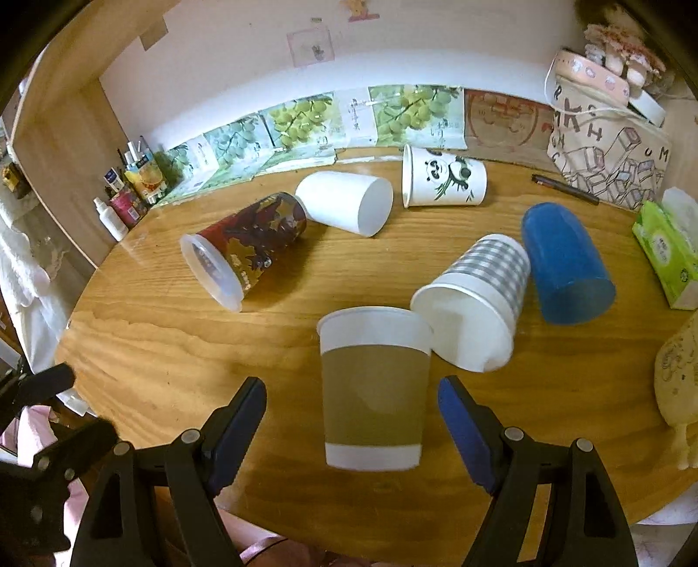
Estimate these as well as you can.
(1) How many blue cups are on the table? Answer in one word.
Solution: One
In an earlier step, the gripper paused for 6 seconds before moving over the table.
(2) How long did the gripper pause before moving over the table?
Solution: The gripper paused for 6 seconds.
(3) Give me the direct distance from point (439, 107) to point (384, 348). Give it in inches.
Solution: 16.9
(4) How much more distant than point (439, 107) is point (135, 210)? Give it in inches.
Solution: 5.2
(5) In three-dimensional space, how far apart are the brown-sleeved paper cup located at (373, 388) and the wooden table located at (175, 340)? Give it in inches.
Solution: 9.3
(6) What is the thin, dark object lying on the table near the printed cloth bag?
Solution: It looks like a pen.
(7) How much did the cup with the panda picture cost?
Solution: I can't tell from the photo what that cup cost.
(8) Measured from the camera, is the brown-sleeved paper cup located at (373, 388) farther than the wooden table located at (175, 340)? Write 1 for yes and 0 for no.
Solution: 0
